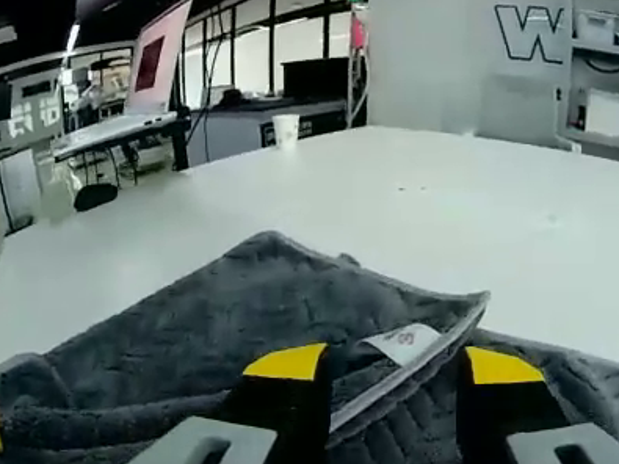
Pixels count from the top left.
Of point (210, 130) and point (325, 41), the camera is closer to point (210, 130).
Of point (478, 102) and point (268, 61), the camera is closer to point (478, 102).
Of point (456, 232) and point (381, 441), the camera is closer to point (381, 441).
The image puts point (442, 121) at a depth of 239 cm.
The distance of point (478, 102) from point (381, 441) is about 260 cm.
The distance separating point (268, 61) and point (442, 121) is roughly 282 cm.
